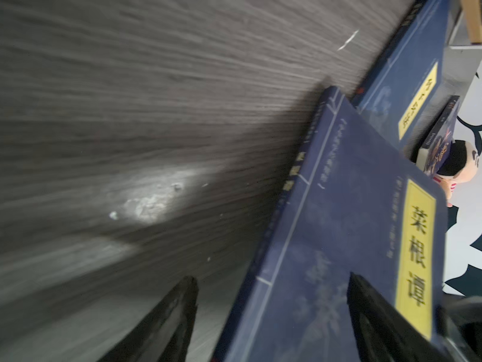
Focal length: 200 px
how much the gripper must go left-right, up-down and front-back for touching the open book at (335,235)? Use cm.

Right: 4.0 centimeters, up: 0.2 centimeters, forward: 3.1 centimeters.

